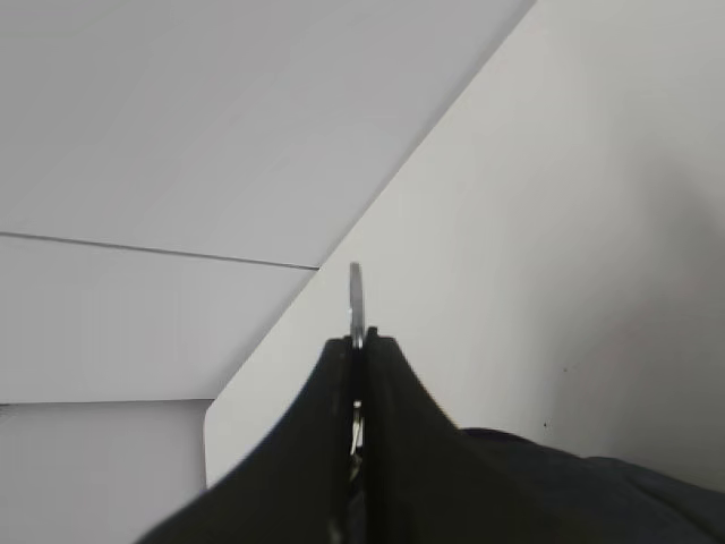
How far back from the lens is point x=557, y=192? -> Close to 282 millimeters.
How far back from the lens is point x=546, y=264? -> Close to 284 millimeters.
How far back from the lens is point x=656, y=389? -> Close to 229 millimeters.
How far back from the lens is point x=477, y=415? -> Close to 316 millimeters.
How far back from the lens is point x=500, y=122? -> Close to 324 millimeters.
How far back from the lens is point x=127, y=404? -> Close to 744 millimeters.
